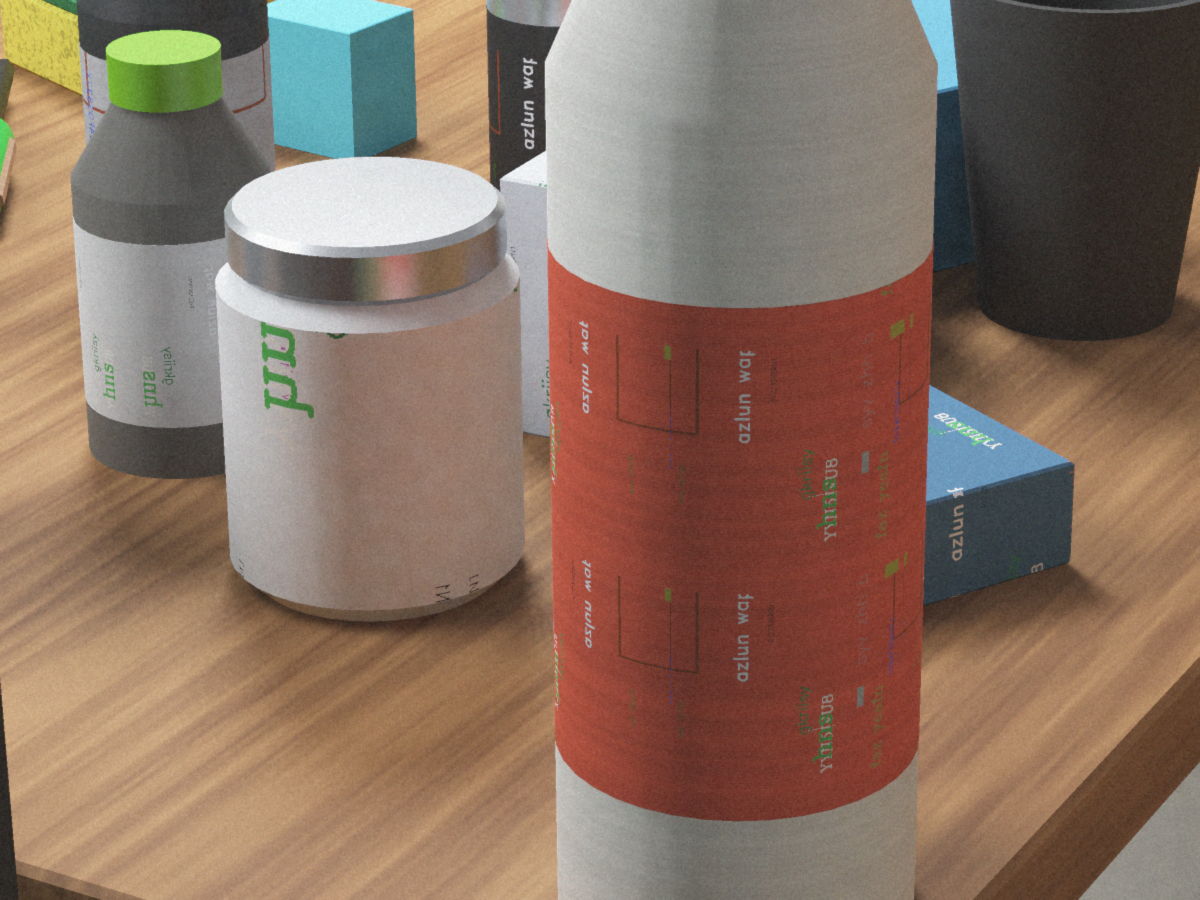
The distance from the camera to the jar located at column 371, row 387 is 885 mm.
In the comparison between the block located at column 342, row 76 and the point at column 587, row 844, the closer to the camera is the point at column 587, row 844.
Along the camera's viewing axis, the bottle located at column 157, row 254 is 971 mm out.
